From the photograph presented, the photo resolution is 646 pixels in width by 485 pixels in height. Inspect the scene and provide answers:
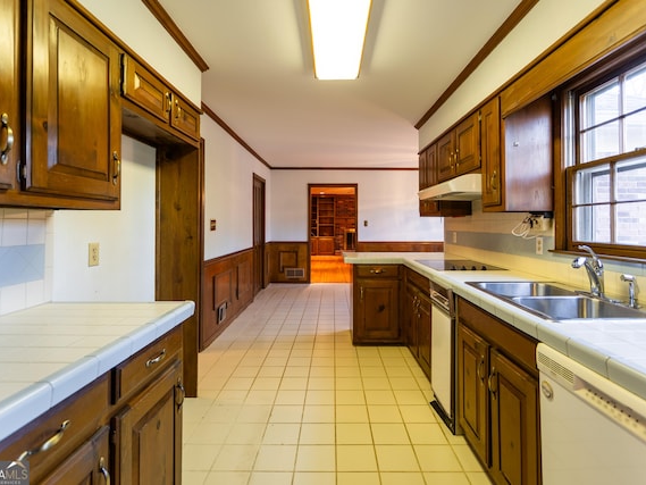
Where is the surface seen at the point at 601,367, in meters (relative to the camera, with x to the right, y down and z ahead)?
(0.72, 0.32, 0.93)

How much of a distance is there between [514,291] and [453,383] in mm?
632

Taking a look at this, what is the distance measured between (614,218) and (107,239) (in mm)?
2714

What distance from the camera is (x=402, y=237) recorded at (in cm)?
746

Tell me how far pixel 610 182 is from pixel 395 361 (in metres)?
2.11

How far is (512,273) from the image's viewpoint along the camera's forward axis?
2427mm

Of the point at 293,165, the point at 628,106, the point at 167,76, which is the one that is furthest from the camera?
the point at 293,165

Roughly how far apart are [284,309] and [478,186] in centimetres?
348

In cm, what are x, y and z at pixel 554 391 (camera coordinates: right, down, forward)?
(71, 46, 111)

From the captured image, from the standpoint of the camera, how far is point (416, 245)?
749 centimetres

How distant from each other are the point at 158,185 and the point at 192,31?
3.37ft

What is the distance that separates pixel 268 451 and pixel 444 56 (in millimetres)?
2806

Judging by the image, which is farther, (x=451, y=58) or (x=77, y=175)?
(x=451, y=58)

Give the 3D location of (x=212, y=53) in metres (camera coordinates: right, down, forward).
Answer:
(-0.76, -1.31, 2.48)

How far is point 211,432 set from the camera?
6.98 feet

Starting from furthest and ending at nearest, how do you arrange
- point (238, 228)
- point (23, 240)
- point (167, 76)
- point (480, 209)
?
point (238, 228) > point (480, 209) > point (167, 76) > point (23, 240)

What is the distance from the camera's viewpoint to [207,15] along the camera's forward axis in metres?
2.04

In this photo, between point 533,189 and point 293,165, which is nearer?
point 533,189

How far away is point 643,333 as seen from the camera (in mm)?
1112

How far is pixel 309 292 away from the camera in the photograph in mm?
6545

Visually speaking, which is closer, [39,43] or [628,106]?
[39,43]

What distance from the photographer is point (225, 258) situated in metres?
4.29

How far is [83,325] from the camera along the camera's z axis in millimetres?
1226
